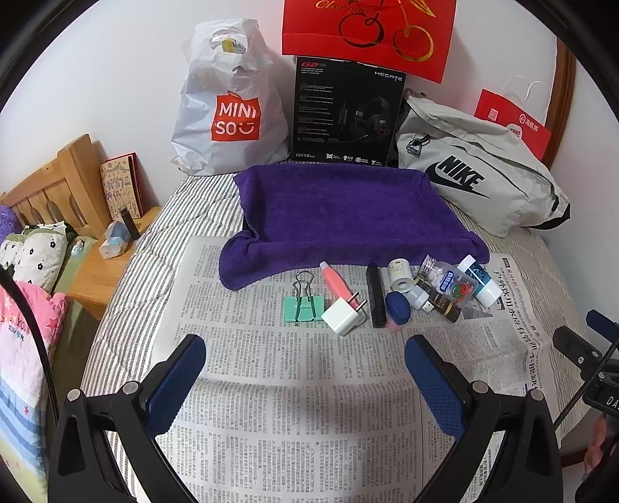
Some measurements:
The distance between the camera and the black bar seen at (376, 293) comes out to 25 cm.
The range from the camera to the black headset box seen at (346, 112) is 38 cm.
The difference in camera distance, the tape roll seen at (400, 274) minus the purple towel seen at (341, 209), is -11 cm.
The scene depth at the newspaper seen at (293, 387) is 19 cm.
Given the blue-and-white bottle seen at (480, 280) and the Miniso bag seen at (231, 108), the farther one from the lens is the Miniso bag.
